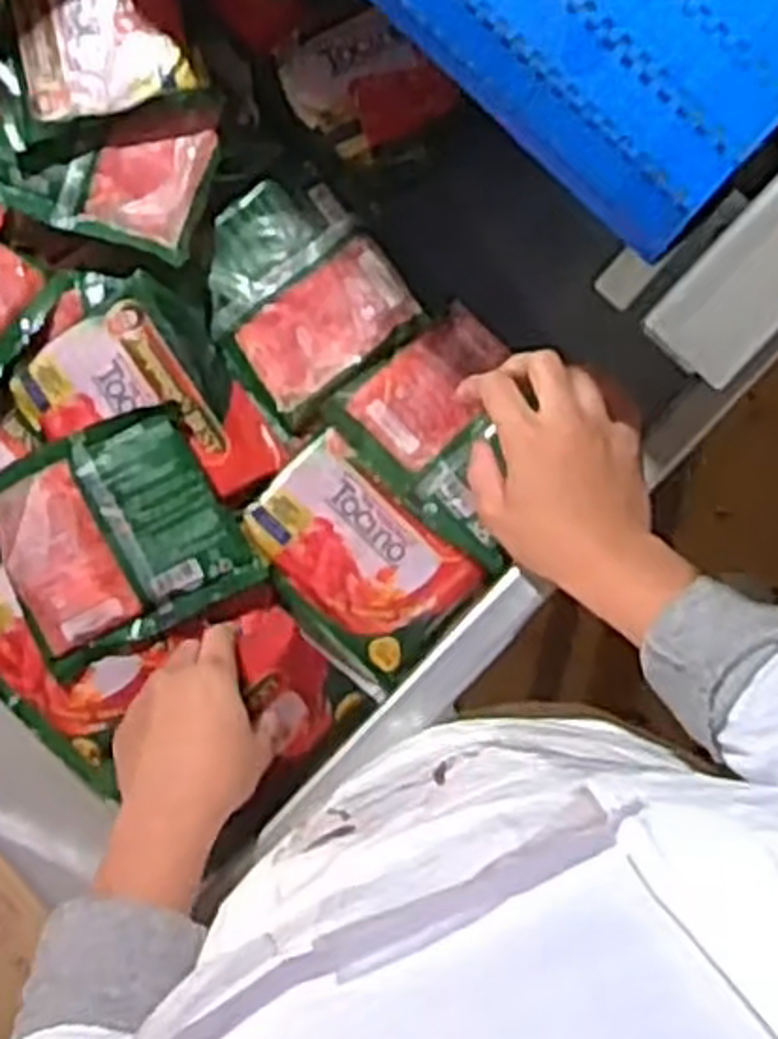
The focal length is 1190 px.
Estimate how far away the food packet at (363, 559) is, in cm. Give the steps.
Edges: (270, 483), (436, 635)
Real span ≈ 14.3 cm
Span in the image = √((436 − 270)² + (635 − 483)²) = 225 px
Distance from the camera = focal length × real span ÷ span in the image = 1190 × 14.3 ÷ 225 = 75.6 cm
